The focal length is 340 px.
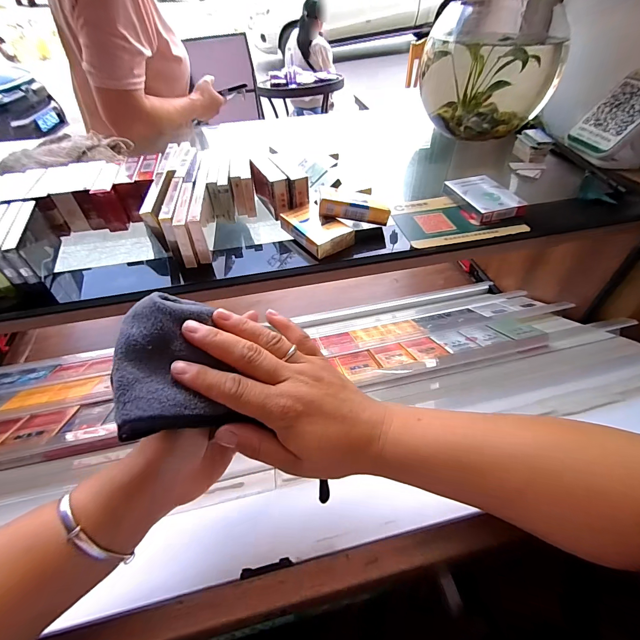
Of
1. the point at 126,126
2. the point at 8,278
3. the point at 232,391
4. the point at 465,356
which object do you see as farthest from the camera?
the point at 126,126

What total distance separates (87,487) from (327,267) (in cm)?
30.4

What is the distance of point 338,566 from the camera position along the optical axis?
0.749 ft

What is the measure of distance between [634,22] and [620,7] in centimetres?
4.5

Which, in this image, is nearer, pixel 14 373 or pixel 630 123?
pixel 630 123

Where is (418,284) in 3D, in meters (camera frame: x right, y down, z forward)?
(0.284, -0.103, 0.963)

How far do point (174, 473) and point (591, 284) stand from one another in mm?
701

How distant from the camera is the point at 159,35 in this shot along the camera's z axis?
2.137ft

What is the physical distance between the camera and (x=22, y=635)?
0.654ft

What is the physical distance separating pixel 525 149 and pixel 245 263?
0.514 metres

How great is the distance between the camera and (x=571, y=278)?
62.6cm

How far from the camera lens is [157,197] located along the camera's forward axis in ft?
1.274

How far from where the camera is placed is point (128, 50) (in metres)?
0.589

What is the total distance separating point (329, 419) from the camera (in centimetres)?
22.7

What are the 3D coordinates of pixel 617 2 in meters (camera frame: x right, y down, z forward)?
(0.525, -0.562, 0.564)

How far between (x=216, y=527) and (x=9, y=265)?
32.2 centimetres

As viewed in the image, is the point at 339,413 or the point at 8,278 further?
the point at 8,278

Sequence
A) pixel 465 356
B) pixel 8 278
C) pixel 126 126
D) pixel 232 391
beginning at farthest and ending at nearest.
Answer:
1. pixel 126 126
2. pixel 465 356
3. pixel 8 278
4. pixel 232 391

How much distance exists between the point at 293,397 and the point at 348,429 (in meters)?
0.044

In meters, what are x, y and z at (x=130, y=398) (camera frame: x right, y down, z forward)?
(-0.111, 0.046, 0.200)

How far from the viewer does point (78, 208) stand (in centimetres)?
42.1

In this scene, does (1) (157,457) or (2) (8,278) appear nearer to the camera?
(1) (157,457)

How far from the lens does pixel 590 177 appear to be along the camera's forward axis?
508mm
